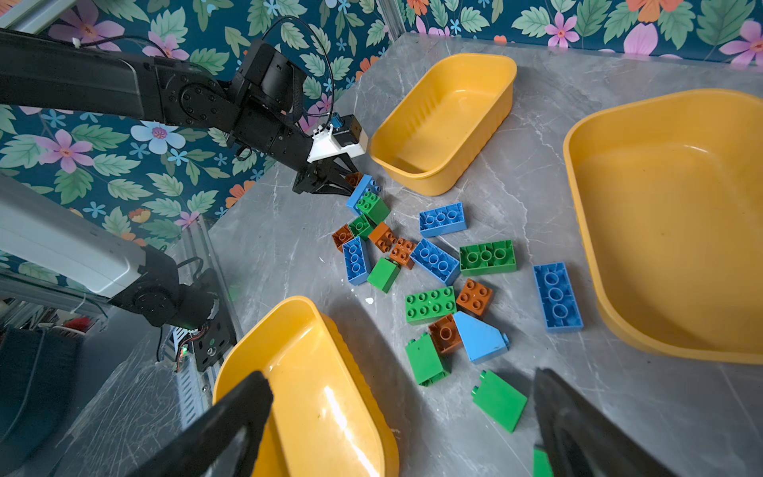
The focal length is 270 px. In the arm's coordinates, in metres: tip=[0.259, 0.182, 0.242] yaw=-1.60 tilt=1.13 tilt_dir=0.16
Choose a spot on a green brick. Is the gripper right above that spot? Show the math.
Green brick: pixel (499, 400)
Going straight down, the gripper lands at: (482, 416)
Gap right in the image ≈ 0.021 m
Gap up in the image ≈ 0.011 m
Image right, in the arm's axes = (cos(yaw), sin(yaw)) = (cos(-1.60), sin(-1.60)) = (-0.029, -1.000)
Image up, in the arm's axes = (-sin(yaw), cos(yaw)) = (1.000, -0.029)
Move = gap right × image right + gap up × image up = 0.021 × (-0.029, -1.000) + 0.011 × (1.000, -0.029) = (0.010, -0.021) m
Goal = tip + move = (0.259, 0.182) + (0.010, -0.021) = (0.269, 0.161) m
Length of the move = √(0.010² + (-0.021)²) = 0.023 m
Lined up (within 0.02 m)? 0.023 ≥ 0.02, so no
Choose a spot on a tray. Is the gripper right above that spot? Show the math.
Tray: pixel (663, 161)
Going straight down, the gripper lands at: (482, 416)
Gap right in the image ≈ 0.253 m
Gap up in the image ≈ 0.227 m
Image right, in the arm's axes = (cos(yaw), sin(yaw)) = (cos(-1.60), sin(-1.60)) = (-0.029, -1.000)
Image up, in the arm's axes = (-sin(yaw), cos(yaw)) = (1.000, -0.029)
Move = gap right × image right + gap up × image up = 0.253 × (-0.029, -1.000) + 0.227 × (1.000, -0.029) = (0.220, -0.260) m
Goal = tip + move = (0.259, 0.182) + (0.220, -0.260) = (0.479, -0.078) m
Length of the move = √(0.220² + (-0.260)²) = 0.341 m
Lined up (within 0.02 m)? 0.341 ≥ 0.02, so no
